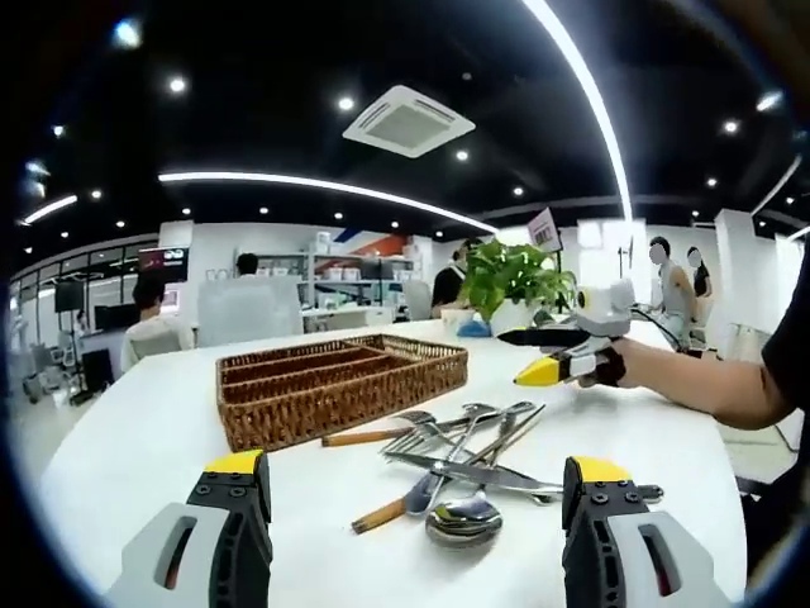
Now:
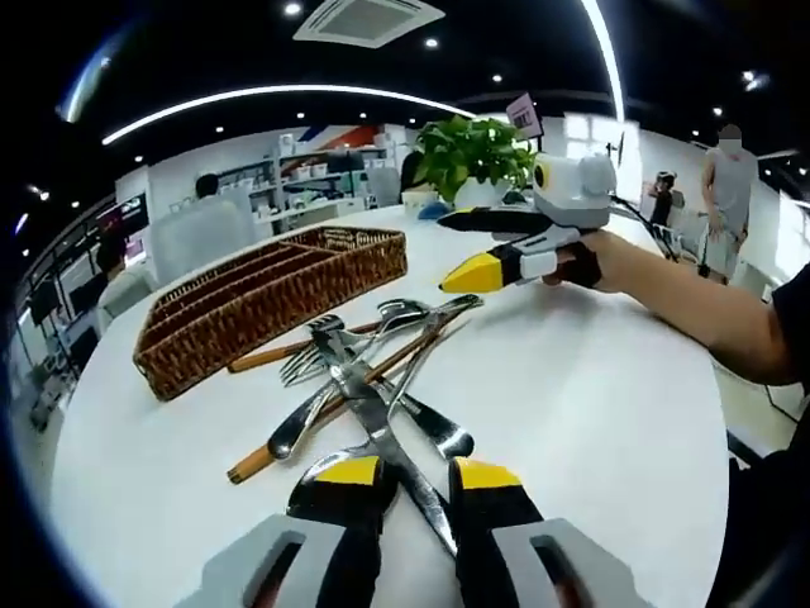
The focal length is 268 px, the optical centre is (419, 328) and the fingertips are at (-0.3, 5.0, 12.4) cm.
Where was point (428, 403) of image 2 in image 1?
[518, 473]
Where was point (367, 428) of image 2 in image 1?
[483, 485]
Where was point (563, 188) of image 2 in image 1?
[599, 307]
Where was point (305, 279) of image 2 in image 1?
[395, 378]
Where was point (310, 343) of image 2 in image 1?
[409, 431]
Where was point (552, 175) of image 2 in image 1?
[591, 298]
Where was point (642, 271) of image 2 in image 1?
[658, 365]
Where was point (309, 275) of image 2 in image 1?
[398, 376]
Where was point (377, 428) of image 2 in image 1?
[493, 483]
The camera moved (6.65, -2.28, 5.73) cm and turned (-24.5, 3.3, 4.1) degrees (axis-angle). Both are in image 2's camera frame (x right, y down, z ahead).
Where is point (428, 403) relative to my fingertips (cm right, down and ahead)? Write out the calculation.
Match in image 1: (518, 473)
Lens distortion: too large to triangulate
Depth ≈ 15.8 cm
Right of the camera ≈ 0.6 cm
Down from the camera ≈ 4.6 cm
Offset = (right, down, depth) − fingertips = (0.6, 4.6, 15.8) − (-0.3, 5.0, 12.4) = (0.9, -0.4, 3.4) cm
If I closed now, would that point be between the fingertips? no
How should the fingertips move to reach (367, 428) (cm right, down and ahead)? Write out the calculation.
Match in image 1: (483, 485)
Lens distortion: too large to triangulate
Depth ≈ 13.4 cm
Right of the camera ≈ -2.8 cm
Down from the camera ≈ 5.4 cm
Offset = (right, down, depth) − fingertips = (-2.8, 5.4, 13.4) − (-0.3, 5.0, 12.4) = (-2.5, 0.4, 1.0) cm
If I closed now, would that point be between the fingertips? maybe
